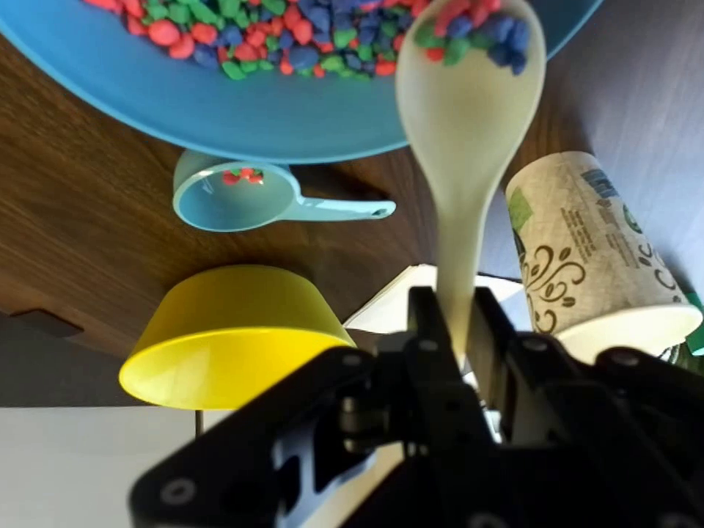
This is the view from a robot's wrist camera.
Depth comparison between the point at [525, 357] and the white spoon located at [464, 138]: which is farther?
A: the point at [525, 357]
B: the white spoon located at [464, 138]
B: the white spoon located at [464, 138]
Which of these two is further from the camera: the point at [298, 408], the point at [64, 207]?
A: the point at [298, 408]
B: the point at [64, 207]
B: the point at [64, 207]
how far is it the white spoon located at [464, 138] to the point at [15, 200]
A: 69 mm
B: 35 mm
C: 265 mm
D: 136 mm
C: 265 mm
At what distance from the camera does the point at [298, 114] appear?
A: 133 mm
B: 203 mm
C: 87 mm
B: 203 mm
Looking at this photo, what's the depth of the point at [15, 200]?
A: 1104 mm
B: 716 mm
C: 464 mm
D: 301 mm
D: 301 mm
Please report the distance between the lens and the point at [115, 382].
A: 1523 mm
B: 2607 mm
A: 1523 mm
